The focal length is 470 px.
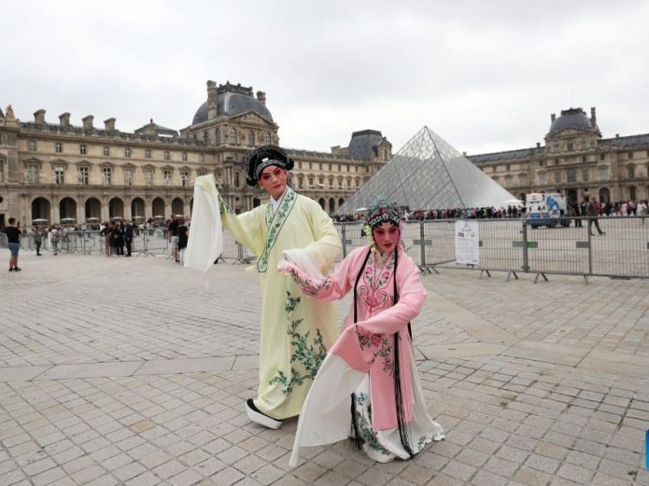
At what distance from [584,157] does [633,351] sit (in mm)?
75640

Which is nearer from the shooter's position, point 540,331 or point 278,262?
point 278,262

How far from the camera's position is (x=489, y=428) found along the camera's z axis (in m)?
2.65

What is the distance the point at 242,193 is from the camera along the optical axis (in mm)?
58264

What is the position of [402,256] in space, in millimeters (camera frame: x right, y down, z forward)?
(404, 73, 2425)

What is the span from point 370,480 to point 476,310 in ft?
13.4

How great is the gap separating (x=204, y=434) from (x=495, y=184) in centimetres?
3989

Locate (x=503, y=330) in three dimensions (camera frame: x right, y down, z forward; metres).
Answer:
(1.86, 0.91, 4.81)

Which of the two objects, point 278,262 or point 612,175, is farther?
point 612,175

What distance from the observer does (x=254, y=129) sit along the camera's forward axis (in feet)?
197

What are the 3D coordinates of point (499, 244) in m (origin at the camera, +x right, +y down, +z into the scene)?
(3.27, 0.03, 8.70)

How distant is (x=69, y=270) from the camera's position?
12.6 m

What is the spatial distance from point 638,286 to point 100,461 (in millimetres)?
7509

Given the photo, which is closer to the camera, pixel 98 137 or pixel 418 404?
pixel 418 404

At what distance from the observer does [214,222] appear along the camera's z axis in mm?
2872

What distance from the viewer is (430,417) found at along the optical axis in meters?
2.68

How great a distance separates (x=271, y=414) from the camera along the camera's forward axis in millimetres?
2764

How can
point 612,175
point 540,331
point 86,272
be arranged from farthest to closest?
1. point 612,175
2. point 86,272
3. point 540,331

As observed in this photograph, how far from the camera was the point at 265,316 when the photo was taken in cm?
286

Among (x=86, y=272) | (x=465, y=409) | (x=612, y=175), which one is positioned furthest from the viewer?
(x=612, y=175)

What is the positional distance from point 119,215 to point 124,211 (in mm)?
1218

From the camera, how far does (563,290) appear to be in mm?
6977

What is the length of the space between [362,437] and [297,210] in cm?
136
